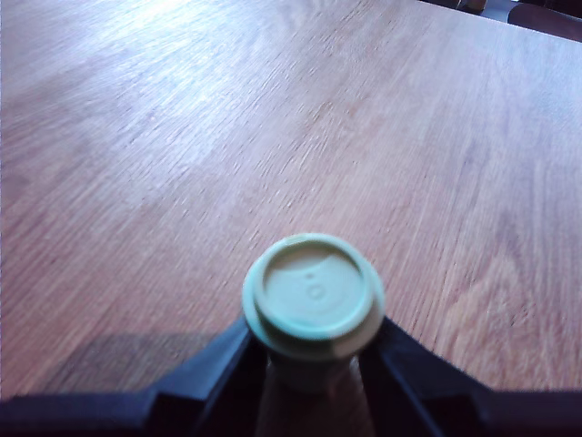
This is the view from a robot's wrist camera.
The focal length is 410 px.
Between the spot at pixel (x=270, y=390) and the capsule located at (x=313, y=289), the one closer to the camera is the capsule located at (x=313, y=289).
From the camera's viewpoint, the farther of the spot at pixel (x=108, y=295) and the spot at pixel (x=365, y=31) is the spot at pixel (x=365, y=31).
The z-distance from the camera to the spot at pixel (x=146, y=135) is 208 mm.
The distance between the lens and the spot at pixel (x=249, y=239) is 167 mm.
